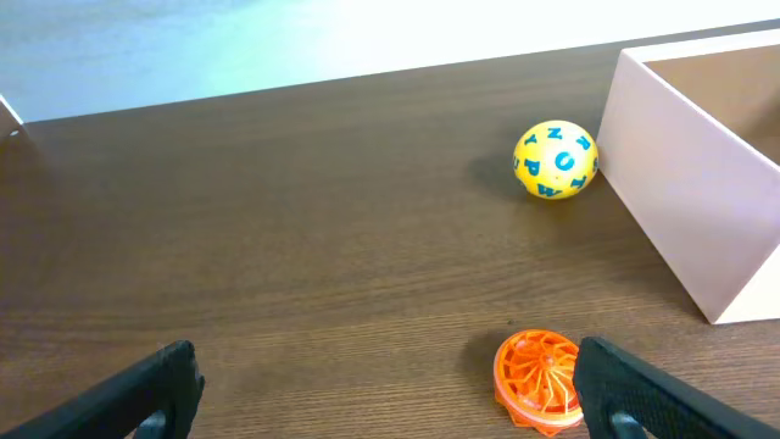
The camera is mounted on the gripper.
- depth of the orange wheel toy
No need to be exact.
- around 22 cm
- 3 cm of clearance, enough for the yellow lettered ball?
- no
